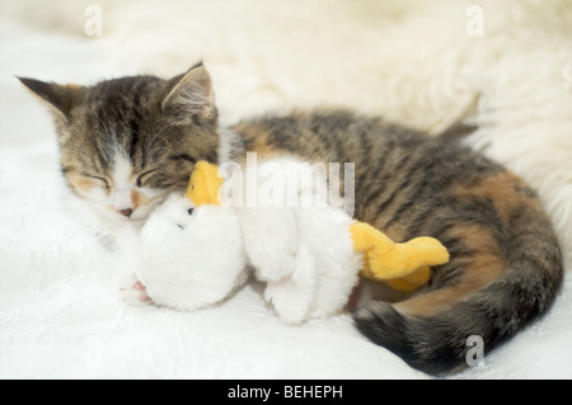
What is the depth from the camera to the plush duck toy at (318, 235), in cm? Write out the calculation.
Opposite edges: (142, 225), (446, 263)
Actual size parallel to the image plane ≈ 15.6 cm
Apparent size = √((446 - 142)² + (263 - 225)²) = 306 px
Focal length ≈ 850 px
Depth = focal length · actual size / apparent size = 850 · 15.6 / 306 = 43.3 cm
